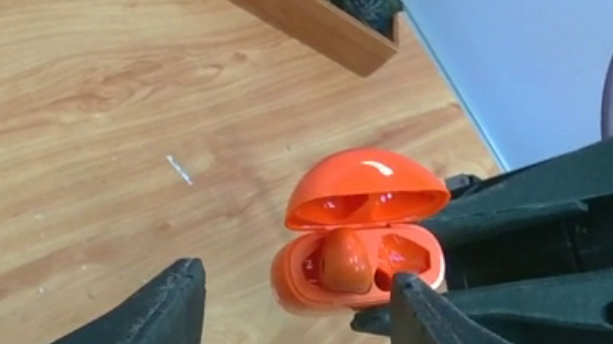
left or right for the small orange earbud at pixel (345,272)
Should be right.

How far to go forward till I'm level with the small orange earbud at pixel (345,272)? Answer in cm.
1.1 cm in the pointing direction.

